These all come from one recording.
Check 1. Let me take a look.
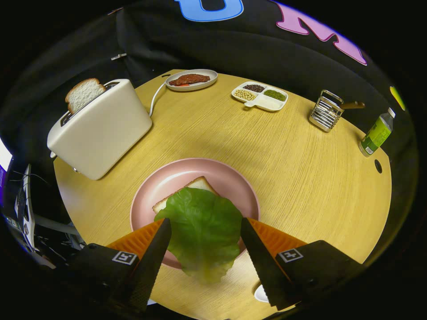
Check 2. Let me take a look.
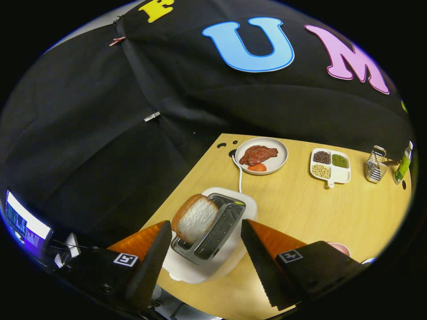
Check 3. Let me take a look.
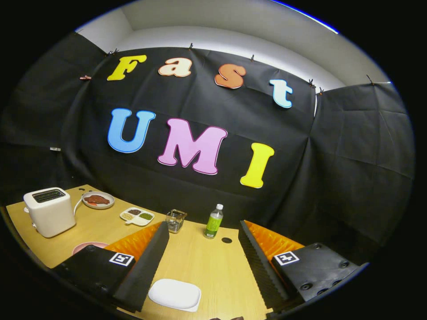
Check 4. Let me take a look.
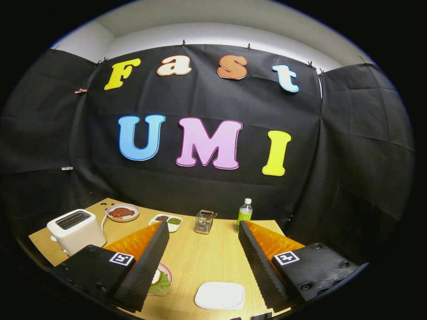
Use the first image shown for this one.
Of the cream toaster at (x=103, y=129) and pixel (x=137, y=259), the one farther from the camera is the cream toaster at (x=103, y=129).
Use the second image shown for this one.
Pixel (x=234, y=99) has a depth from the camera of 62.3 cm.
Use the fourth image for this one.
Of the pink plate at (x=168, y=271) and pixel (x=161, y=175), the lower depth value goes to the pink plate at (x=168, y=271).
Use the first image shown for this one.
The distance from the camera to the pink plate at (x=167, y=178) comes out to 25.8 cm.
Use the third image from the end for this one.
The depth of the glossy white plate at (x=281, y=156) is 52.6 cm.
